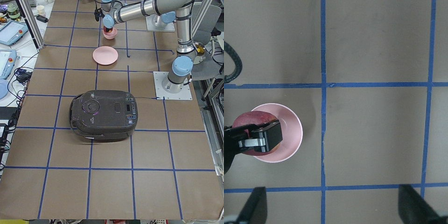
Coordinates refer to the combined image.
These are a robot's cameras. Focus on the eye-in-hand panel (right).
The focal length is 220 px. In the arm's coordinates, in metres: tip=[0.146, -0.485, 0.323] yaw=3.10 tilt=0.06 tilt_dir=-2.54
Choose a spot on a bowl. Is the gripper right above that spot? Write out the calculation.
Bowl: pixel (291, 135)
Spot straight below the gripper: (314, 128)
Gap right in the picture ~ -0.052 m
Gap up in the picture ~ -0.013 m
Picture right, in the arm's axes = (cos(yaw), sin(yaw)) = (cos(3.10), sin(3.10)) = (-0.999, 0.042)
Picture up, in the arm's axes = (-sin(yaw), cos(yaw)) = (-0.042, -0.999)
Move = gap right * picture right + gap up * picture up = -0.052 * (-0.999, 0.042) + (-0.013) * (-0.042, -0.999) = (0.052, 0.011) m
Target = tip + move = (0.146, -0.485) + (0.052, 0.011) = (0.198, -0.474) m
Distance to move = sqrt(0.052**2 + 0.011**2) = 0.053 m
Lined up (within 0.02 m)? 0.053 >= 0.02, so no
